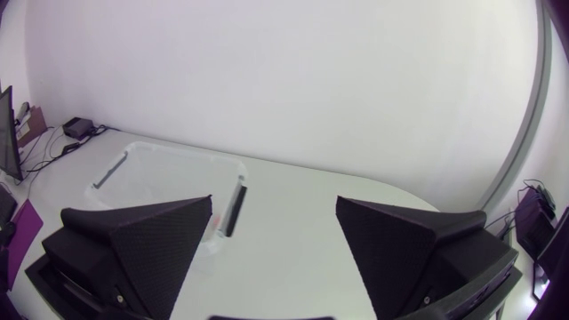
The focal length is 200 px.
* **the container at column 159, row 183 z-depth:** 41.7 cm
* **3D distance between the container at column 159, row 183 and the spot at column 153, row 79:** 38.9 cm
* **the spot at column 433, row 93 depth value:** 45.1 cm
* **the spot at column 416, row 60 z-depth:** 41.6 cm
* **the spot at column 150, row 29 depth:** 47.5 cm
